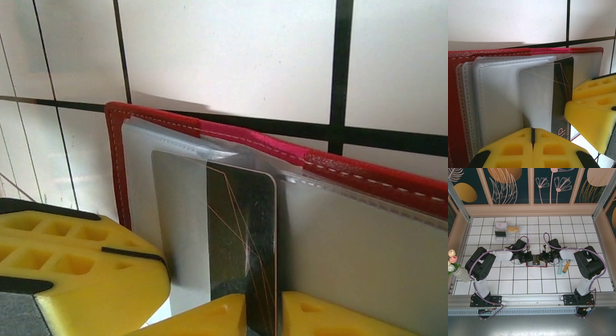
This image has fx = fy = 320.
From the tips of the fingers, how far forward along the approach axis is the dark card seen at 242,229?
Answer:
0.006 m
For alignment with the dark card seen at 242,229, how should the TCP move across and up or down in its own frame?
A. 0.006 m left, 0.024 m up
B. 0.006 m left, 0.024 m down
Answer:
A.
